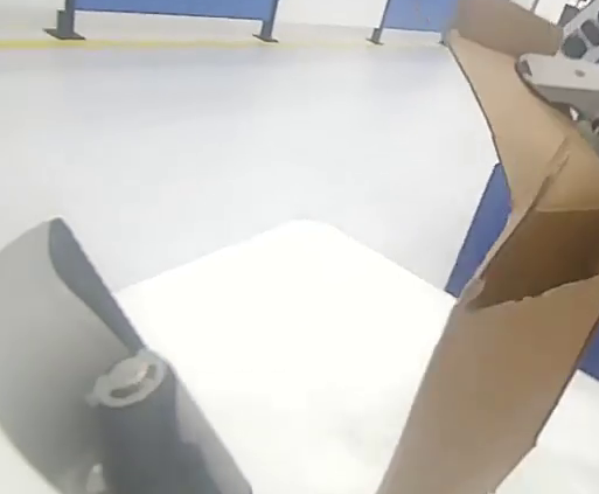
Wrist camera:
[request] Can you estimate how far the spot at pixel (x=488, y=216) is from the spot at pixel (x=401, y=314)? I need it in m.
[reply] Looks like 0.232 metres.
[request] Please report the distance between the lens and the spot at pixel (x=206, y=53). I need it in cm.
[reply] The depth is 361.1 centimetres.
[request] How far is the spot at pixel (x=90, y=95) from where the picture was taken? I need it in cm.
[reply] 269.4 centimetres.
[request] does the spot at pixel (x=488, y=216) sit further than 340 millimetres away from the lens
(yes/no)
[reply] Yes.
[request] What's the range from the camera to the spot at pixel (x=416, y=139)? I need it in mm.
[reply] Looks like 3255 millimetres.
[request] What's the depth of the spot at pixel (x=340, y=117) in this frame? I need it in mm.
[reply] Depth: 3272 millimetres.
